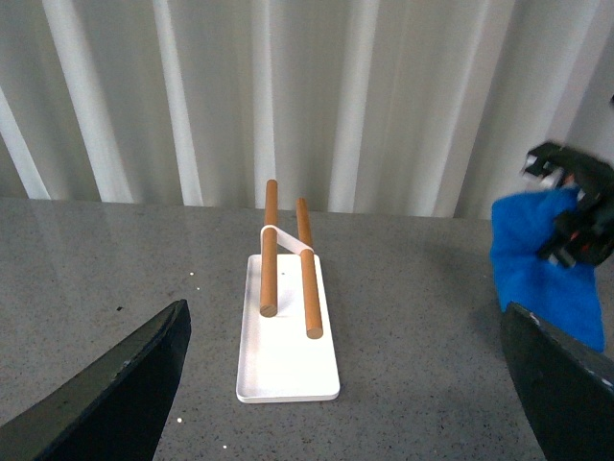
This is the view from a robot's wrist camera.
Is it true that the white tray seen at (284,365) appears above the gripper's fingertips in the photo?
No.
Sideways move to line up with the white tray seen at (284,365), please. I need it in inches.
Left by 1.3in.
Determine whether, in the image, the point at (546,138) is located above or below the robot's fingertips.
Above.
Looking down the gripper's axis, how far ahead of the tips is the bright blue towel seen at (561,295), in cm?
Around 22.8cm.
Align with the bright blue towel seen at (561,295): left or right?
Right.
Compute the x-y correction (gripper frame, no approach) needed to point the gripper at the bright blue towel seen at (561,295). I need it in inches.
Right by 9.9in / down by 7.0in.
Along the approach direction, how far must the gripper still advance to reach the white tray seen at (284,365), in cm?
Around 21.4cm.
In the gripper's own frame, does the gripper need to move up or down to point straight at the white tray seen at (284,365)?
Down.
